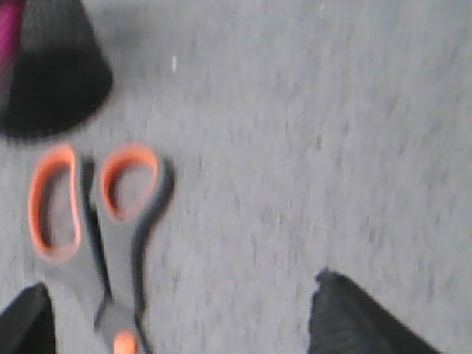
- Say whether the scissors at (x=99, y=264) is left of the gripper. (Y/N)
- Y
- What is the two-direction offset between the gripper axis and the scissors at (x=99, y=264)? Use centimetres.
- left by 3.9 cm, down by 8.0 cm
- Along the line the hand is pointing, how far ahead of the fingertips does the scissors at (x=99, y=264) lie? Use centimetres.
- 15.9 cm
